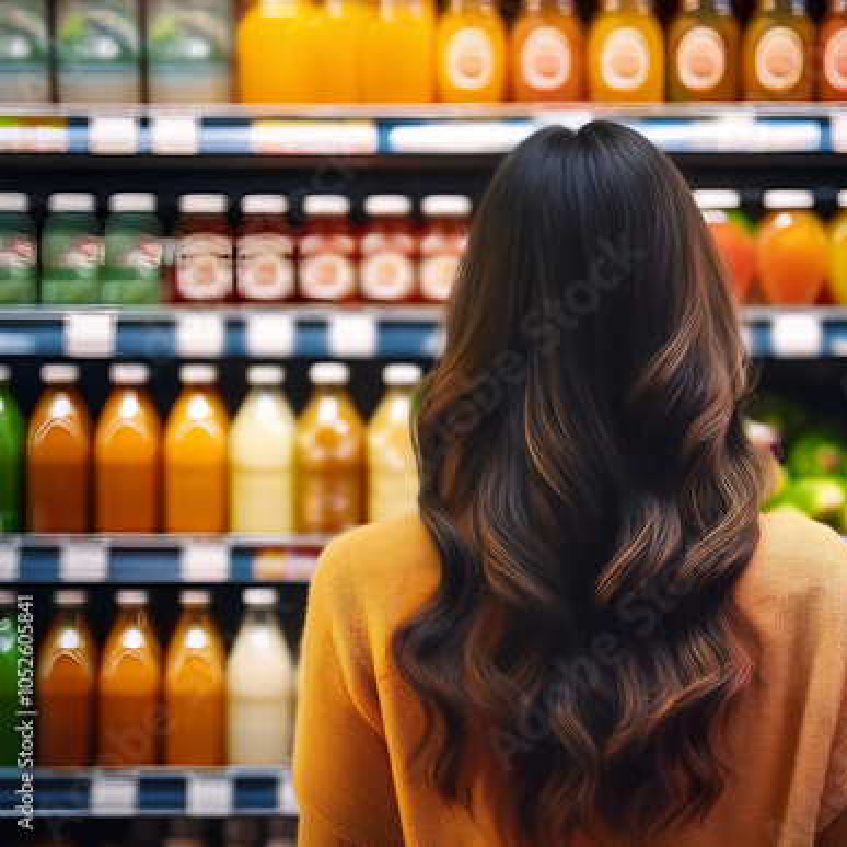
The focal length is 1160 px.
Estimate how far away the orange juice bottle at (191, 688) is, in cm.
224.4
